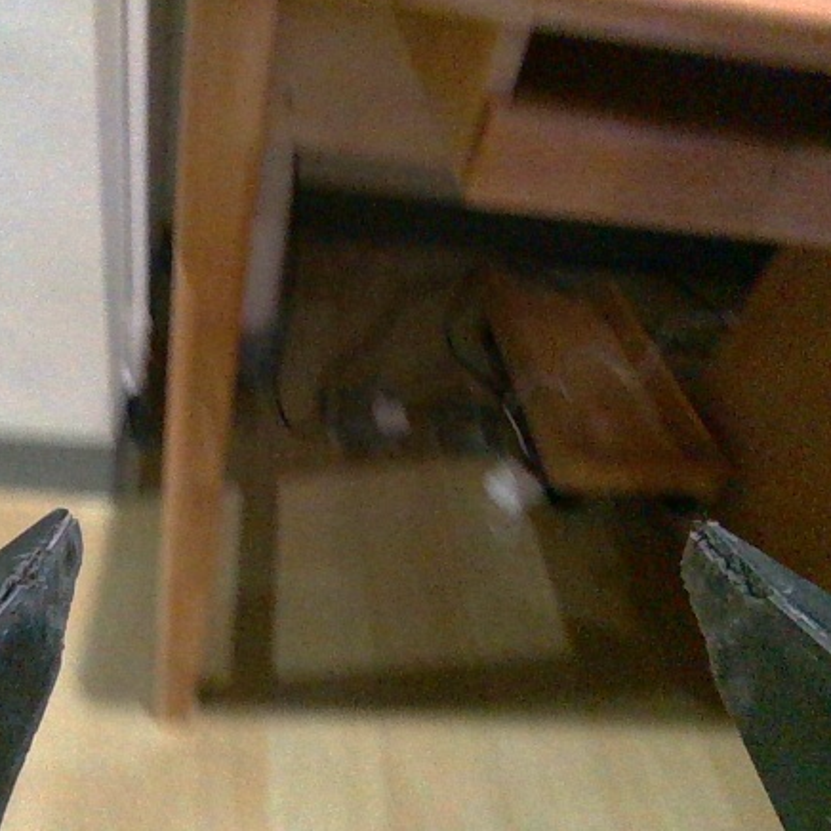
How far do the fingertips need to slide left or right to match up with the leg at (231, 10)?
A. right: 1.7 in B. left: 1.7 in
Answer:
B
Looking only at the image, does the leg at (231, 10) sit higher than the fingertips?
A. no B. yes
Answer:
B
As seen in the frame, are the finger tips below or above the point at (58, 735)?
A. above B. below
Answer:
A
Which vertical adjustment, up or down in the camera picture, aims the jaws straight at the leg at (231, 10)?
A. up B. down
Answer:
A
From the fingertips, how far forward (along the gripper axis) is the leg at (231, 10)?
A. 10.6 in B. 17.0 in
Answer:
A
